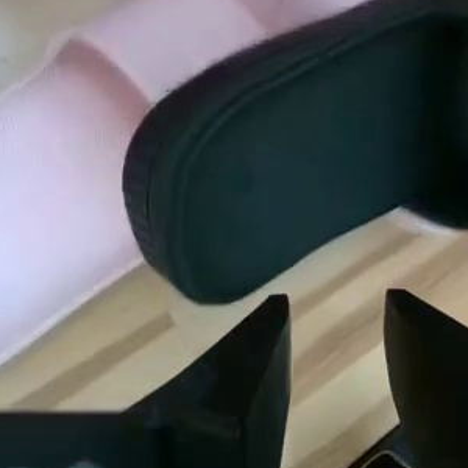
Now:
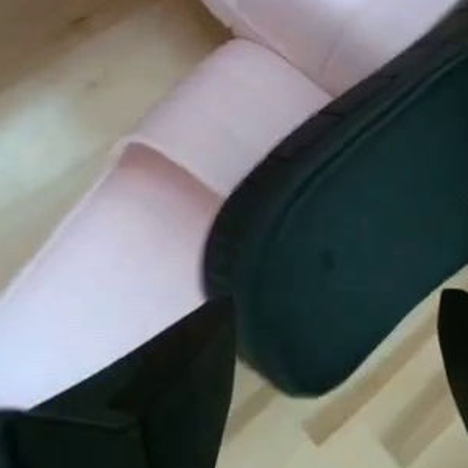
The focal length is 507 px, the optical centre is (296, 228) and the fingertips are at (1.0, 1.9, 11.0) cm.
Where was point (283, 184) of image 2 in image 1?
[216, 94]
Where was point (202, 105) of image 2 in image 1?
[148, 19]
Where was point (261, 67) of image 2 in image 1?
out of view
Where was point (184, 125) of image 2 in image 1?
[129, 32]
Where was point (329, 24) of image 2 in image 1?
out of view
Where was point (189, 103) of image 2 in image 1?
[136, 15]
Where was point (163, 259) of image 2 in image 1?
[83, 162]
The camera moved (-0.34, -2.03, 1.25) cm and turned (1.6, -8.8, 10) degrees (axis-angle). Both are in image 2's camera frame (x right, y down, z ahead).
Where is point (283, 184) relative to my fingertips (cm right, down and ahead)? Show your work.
In image 1: (216, 94)
Lens distortion: small
Corrected for the turn = (216, 94) rotated by (-1.6, 8.8, -10) degrees = (274, 120)
Shift in y = 120 - 184 = -64 px
Pixels from centre = 120 - 228 = -108 px
Depth = (focal length * move down - pixels from centre * move ahead) / shift = (507 * (-2.03) - (-108) * 1.25) / (-64) = (-1029.21 - (-135)) / (-64) = -894.21 / (-64) = 14.0 cm
Right of the camera = (x - centre x) * depth / focal length = (283 - 296) * 14.0 / 507 = -0.4 cm
Down from the camera = (y - centre y) * depth / focal length = (184 - 228) * 14.0 / 507 = -1.2 cm
Offset = (right, down, depth) - fingertips = (-0.4, -1.2, 14.0) - (1.0, 1.9, 11.0) = (-1.4, -3.1, 3.0) cm
Between the fingers? no
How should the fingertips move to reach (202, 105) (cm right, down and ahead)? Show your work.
In image 1: (148, 19)
Lens distortion: small
Corrected for the turn = (148, 19) rotated by (-1.6, 8.8, -10) degrees = (199, 63)
Shift in y = 63 - 105 = -42 px
Pixels from centre = 63 - 228 = -165 px
Depth = (focal length * move down - pixels from centre * move ahead) / shift = (507 * (-2.03) - (-165) * 1.25) / (-42) = (-1029.21 - (-206.25)) / (-42) = -822.96 / (-42) = 19.6 cm
Right of the camera = (x - centre x) * depth / focal length = (202 - 296) * 19.6 / 507 = -3.6 cm
Down from the camera = (y - centre y) * depth / focal length = (105 - 228) * 19.6 / 507 = -4.8 cm
Offset = (right, down, depth) - fingertips = (-3.6, -4.8, 19.6) - (1.0, 1.9, 11.0) = (-4.6, -6.7, 8.6) cm
Between the fingers? no
